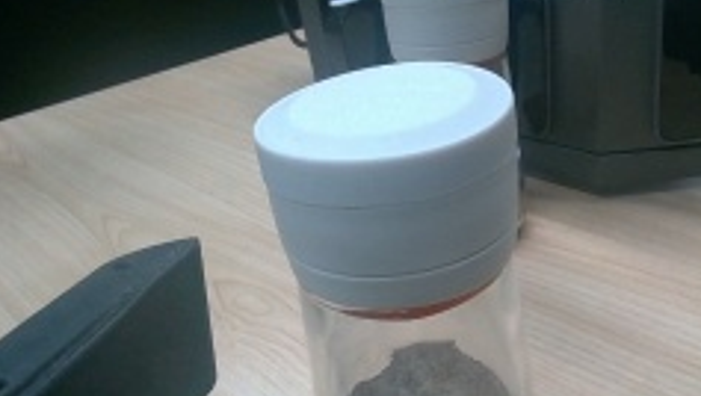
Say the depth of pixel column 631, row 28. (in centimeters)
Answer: It's roughly 31.6 cm from the lens.
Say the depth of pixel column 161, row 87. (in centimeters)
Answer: It's roughly 74.3 cm from the lens.
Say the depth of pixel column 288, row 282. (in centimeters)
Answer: It's roughly 35.4 cm from the lens.
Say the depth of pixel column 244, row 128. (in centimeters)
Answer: It's roughly 59.2 cm from the lens.
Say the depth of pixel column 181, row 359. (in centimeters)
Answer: It's roughly 9.1 cm from the lens.
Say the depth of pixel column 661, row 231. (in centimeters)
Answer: It's roughly 33.1 cm from the lens.
